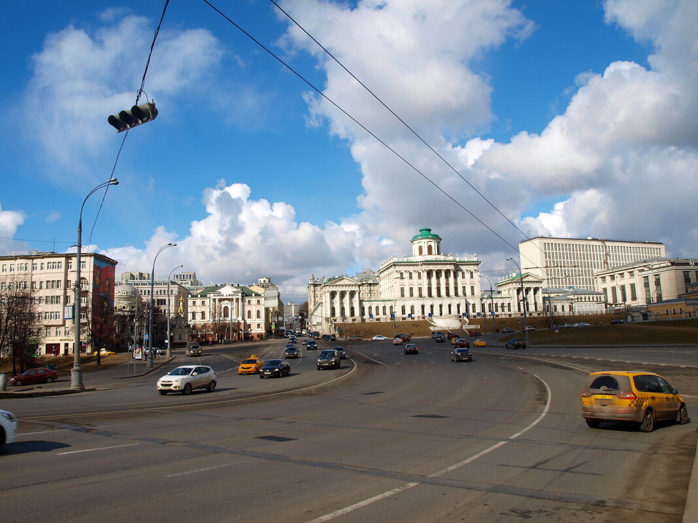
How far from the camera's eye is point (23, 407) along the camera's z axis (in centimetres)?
1938

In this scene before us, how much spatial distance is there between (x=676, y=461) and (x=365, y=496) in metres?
5.99

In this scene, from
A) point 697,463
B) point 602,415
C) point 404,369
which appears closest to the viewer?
point 697,463

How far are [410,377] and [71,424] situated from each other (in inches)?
814

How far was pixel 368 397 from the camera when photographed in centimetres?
2123

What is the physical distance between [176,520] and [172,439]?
19.4 ft

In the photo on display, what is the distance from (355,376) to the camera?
109 ft

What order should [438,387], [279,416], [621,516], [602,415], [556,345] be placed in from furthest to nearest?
[556,345], [438,387], [279,416], [602,415], [621,516]

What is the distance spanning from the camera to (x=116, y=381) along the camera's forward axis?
3759 centimetres

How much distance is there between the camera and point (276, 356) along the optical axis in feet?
225

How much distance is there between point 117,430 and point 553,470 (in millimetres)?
10359

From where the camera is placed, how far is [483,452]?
1006cm

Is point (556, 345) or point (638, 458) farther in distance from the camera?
point (556, 345)

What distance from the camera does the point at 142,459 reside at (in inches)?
369

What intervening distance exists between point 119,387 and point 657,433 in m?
29.6

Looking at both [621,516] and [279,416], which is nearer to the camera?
[621,516]

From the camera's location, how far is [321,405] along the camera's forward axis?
18875 millimetres

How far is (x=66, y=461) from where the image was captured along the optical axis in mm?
9211

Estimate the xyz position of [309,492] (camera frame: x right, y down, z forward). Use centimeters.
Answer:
(-56, 330, 728)

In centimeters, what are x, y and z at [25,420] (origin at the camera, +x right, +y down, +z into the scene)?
(-953, 467, 1500)

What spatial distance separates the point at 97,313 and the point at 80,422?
221ft

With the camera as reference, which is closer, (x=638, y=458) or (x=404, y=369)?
(x=638, y=458)

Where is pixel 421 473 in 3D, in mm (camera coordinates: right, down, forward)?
(1209, 3513, 8461)
